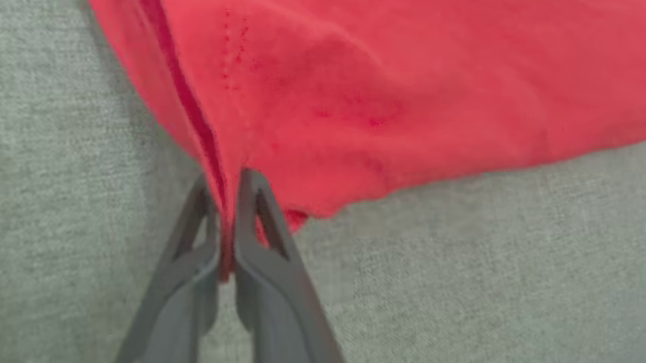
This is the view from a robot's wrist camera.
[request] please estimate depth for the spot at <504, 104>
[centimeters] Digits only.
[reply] 17.1
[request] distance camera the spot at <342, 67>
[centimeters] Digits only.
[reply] 13.0
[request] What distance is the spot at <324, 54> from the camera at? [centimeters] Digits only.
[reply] 12.6
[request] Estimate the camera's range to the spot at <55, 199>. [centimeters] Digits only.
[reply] 9.3
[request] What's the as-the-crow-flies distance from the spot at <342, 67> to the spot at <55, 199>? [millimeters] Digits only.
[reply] 78
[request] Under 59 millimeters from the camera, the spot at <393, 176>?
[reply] no
